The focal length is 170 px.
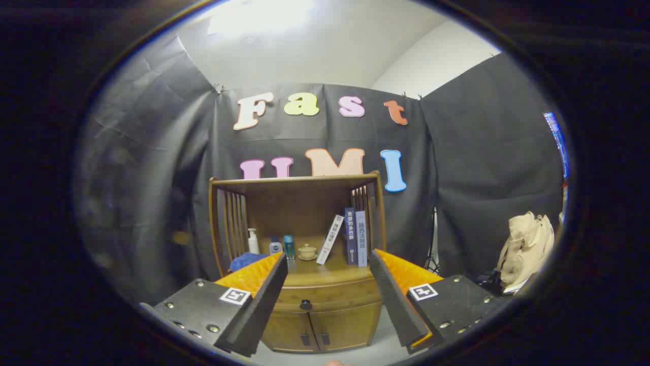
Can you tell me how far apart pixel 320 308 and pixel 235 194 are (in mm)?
597

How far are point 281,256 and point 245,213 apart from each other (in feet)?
2.276

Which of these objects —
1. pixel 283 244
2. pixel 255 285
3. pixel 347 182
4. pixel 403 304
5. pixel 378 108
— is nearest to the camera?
pixel 403 304

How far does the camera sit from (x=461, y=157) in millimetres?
891

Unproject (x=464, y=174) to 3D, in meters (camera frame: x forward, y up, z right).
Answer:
(0.861, 0.120, 0.936)

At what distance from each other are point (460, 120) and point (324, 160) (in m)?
1.123

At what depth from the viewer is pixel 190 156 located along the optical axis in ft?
2.217

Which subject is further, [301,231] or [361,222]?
[301,231]

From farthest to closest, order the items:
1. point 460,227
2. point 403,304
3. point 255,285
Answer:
point 460,227, point 255,285, point 403,304

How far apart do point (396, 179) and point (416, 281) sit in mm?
982

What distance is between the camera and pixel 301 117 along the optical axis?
97.2 cm

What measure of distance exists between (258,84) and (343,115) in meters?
0.860

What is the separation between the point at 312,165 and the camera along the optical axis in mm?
885

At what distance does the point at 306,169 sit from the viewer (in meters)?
0.876

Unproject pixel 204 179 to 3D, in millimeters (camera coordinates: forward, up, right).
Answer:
(756, 66, -710)

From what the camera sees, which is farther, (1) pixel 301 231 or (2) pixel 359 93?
(2) pixel 359 93

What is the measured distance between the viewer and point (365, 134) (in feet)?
3.350

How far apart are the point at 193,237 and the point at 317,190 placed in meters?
0.767

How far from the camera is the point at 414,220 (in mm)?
967

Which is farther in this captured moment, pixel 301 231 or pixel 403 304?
pixel 301 231

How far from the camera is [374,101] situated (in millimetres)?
1150

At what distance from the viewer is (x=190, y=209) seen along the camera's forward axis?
68.0cm

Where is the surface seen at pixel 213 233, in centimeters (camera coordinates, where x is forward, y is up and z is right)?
(40.0, -15.3, -35.4)
